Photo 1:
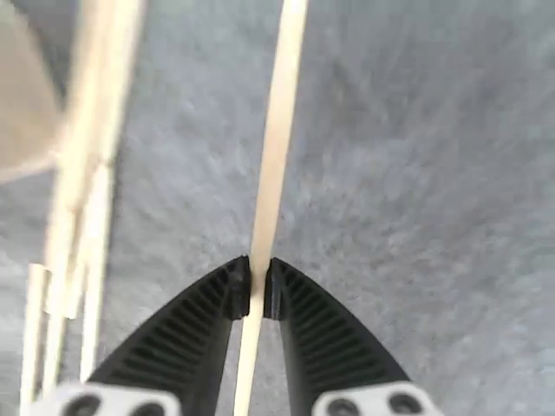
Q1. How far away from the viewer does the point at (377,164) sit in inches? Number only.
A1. 6.9

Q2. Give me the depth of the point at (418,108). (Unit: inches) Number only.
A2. 6.5

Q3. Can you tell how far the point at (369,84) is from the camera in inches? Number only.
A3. 6.4

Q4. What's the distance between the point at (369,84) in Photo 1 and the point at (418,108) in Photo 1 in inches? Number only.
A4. 0.9

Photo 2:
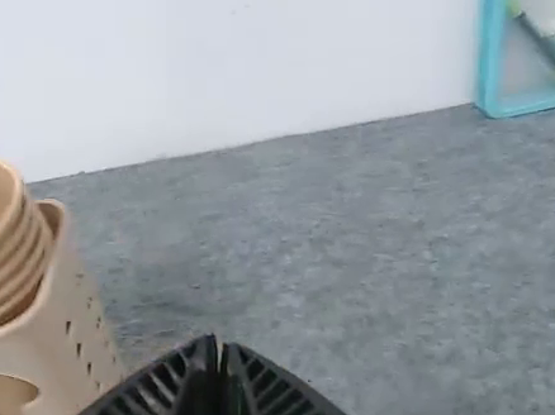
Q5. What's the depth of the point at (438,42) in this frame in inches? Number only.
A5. 21.0

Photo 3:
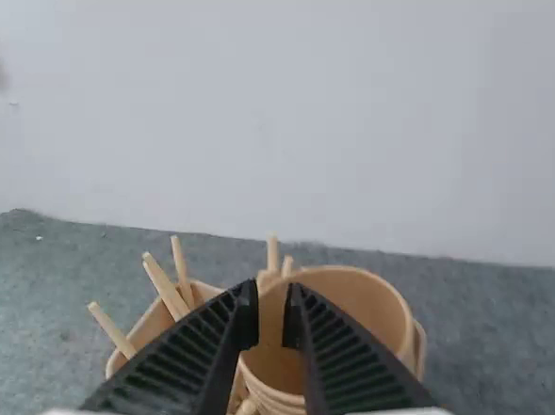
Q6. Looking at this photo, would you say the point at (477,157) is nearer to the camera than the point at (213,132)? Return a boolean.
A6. true

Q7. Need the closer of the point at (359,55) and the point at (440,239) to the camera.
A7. point at (359,55)

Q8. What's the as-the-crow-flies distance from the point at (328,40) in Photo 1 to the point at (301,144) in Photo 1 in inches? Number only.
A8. 1.7

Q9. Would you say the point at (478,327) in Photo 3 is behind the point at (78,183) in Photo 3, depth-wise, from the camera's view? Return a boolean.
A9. false

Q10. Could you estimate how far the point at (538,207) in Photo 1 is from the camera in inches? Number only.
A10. 7.1

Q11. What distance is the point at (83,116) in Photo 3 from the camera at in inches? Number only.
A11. 21.4

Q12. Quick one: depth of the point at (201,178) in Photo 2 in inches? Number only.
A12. 19.7

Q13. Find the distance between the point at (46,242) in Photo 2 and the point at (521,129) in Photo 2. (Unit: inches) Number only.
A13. 16.4

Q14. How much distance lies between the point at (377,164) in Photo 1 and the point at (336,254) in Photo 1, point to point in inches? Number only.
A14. 1.9

